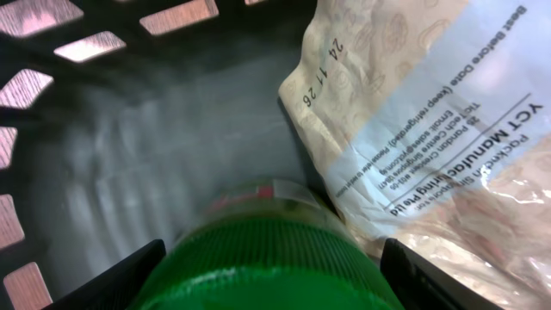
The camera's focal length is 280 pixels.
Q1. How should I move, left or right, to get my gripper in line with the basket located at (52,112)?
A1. left

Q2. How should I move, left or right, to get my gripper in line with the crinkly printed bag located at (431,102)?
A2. right

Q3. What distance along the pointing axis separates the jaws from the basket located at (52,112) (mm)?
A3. 42 mm

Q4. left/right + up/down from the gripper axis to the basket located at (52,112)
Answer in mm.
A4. 94 mm left and 37 mm up

